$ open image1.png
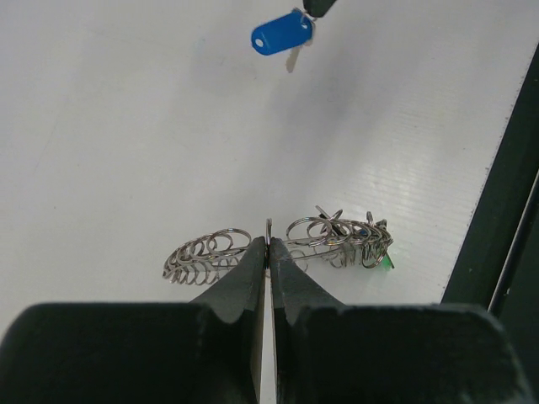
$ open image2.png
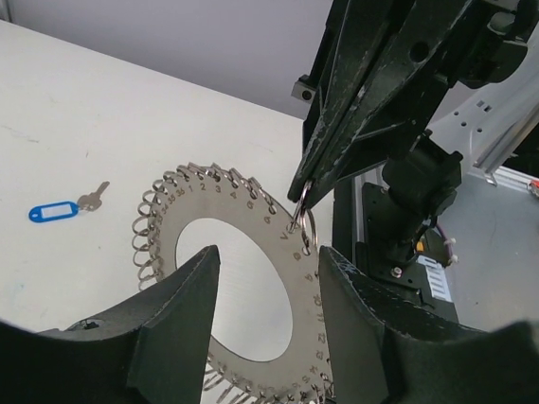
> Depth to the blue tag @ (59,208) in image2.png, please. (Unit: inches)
16.3 inches.
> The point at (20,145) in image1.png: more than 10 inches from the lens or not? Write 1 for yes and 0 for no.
1
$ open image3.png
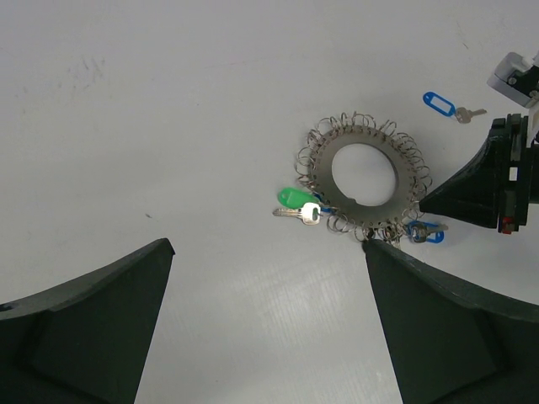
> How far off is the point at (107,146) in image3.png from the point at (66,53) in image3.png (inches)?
Roughly 5.3 inches in a straight line.
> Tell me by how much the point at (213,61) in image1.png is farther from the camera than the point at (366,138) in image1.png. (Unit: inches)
By about 2.1 inches.
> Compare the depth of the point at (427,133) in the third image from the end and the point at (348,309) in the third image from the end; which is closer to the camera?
Looks like the point at (348,309) in the third image from the end.
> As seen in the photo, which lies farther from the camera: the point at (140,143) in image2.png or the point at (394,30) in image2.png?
It's the point at (140,143) in image2.png.
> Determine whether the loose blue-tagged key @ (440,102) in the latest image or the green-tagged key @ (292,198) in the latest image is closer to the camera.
The green-tagged key is the nearer one.
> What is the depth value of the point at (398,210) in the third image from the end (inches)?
That's 10.8 inches.
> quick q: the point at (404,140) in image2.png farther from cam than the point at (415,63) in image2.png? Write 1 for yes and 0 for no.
1
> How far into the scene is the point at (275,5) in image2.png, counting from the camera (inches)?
About 25.8 inches from the camera.
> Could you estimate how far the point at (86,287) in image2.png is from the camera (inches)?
Roughly 13.9 inches.
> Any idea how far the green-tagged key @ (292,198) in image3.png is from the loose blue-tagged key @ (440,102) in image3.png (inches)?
I get 10.6 inches.
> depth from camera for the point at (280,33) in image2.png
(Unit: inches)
Close to 26.9 inches.
